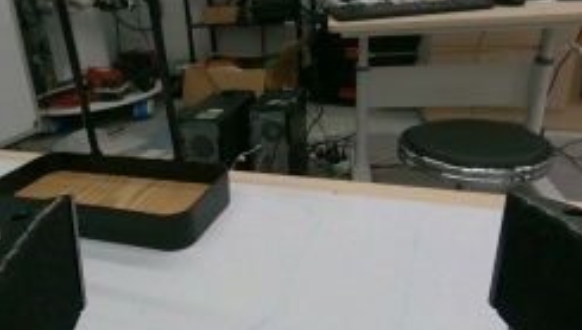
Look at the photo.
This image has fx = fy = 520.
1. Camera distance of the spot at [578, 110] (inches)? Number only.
95.7
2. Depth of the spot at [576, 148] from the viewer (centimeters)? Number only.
231.5
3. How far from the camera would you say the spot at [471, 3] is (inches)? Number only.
59.8
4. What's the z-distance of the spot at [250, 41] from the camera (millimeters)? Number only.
3324
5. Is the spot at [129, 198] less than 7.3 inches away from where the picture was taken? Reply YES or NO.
NO
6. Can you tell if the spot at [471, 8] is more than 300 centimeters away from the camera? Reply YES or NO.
NO
